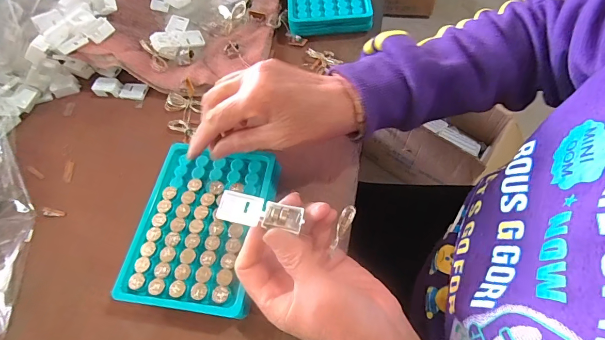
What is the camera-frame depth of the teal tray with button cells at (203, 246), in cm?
29.2
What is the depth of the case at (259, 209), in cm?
23.8
